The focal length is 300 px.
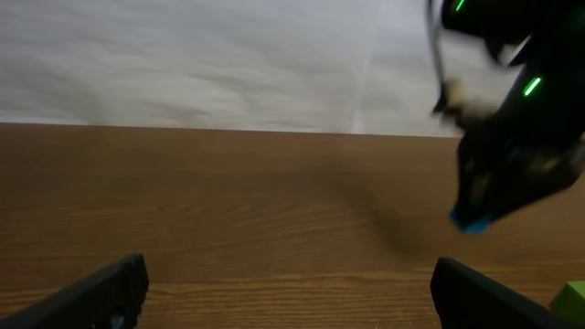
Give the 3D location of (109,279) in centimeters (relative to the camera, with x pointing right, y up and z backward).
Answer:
(-4.8, -3.1, -8.0)

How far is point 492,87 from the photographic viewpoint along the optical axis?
0.66 m

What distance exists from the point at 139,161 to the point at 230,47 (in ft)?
0.86

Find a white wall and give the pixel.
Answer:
[183, 63]

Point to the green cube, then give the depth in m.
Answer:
(570,297), 0.288 m

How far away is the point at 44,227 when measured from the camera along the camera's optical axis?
0.34 metres

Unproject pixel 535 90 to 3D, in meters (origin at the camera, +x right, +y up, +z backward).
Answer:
(0.183, 0.055, -0.215)

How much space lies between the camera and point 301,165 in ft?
1.73

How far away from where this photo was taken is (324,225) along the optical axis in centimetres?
39.2

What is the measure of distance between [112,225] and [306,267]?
236mm

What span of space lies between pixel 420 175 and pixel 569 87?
0.35m

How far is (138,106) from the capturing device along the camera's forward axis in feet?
1.91

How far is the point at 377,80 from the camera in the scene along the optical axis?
623 mm

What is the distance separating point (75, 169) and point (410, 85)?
645 mm

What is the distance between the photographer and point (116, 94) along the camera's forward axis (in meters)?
0.56

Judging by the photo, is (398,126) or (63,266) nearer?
(63,266)

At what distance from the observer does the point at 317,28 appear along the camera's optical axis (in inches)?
21.85

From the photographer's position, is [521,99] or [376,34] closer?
[521,99]

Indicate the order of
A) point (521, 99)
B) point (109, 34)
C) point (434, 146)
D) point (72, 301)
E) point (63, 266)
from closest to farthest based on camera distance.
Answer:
point (72, 301) → point (521, 99) → point (63, 266) → point (109, 34) → point (434, 146)
